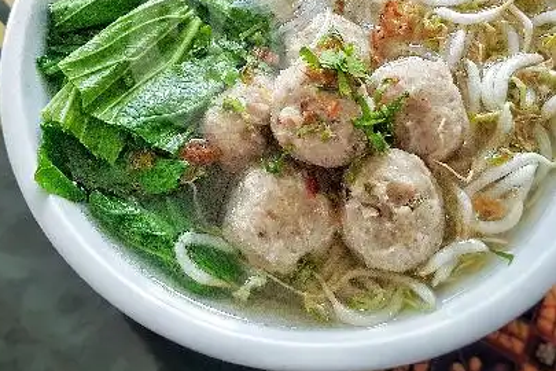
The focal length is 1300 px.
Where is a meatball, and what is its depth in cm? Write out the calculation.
Position in the image: (393, 212)
Endpoints: (393, 271), (394, 149)
Size in the image = sqrt((394 - 393)^2 + (271 - 149)^2) = 122 px
True size: about 3.8 cm
Depth = focal length * true size / size in the image = 1300 * 3.8 / 122 = 40.5 cm
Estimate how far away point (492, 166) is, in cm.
42.7
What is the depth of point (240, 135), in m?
0.43
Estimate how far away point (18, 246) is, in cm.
47.6
